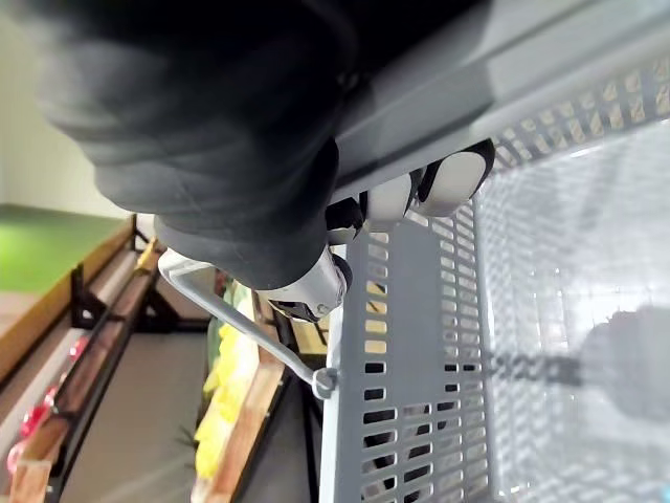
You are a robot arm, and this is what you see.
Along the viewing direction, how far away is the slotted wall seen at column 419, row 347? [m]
0.256
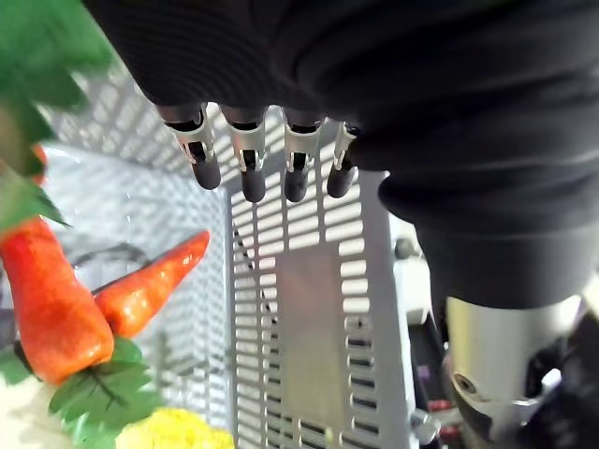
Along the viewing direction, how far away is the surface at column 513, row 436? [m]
0.110
